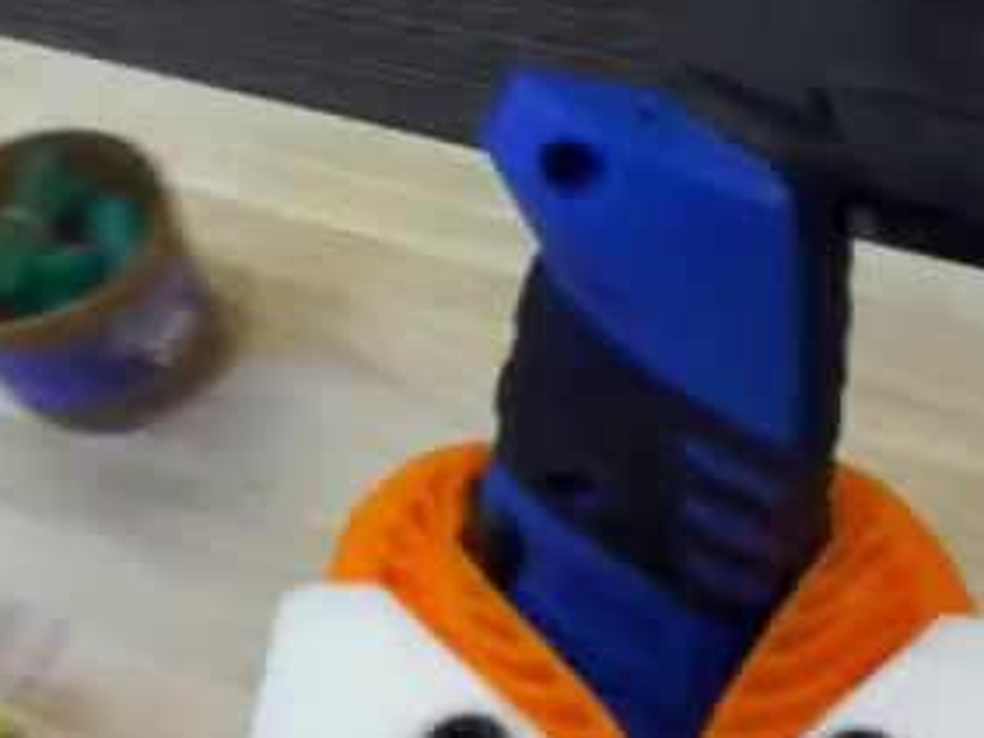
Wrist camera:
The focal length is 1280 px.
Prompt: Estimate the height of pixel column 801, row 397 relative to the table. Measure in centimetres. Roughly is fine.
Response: about 43 cm

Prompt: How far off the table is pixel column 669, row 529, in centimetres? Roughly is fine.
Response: about 42 cm

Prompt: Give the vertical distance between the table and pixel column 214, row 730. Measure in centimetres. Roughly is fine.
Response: about 0 cm

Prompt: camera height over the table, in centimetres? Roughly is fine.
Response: about 54 cm

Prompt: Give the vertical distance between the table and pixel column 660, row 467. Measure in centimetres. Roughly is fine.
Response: about 43 cm

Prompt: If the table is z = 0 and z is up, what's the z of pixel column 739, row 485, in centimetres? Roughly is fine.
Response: about 43 cm

